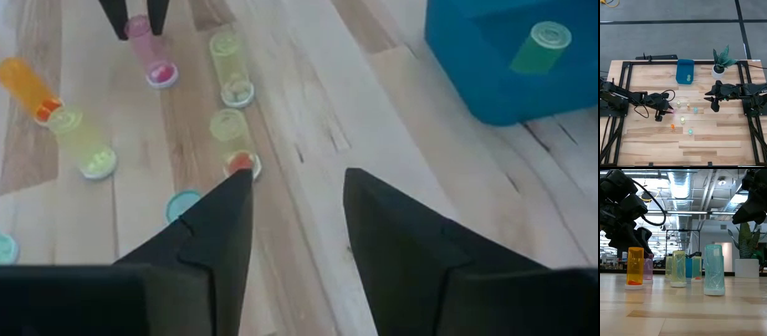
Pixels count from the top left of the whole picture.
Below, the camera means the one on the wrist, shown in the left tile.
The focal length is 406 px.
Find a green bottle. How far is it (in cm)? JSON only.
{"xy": [540, 46], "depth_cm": 25.0}
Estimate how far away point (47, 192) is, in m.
0.301
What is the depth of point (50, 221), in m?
0.288
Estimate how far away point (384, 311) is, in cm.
8.0
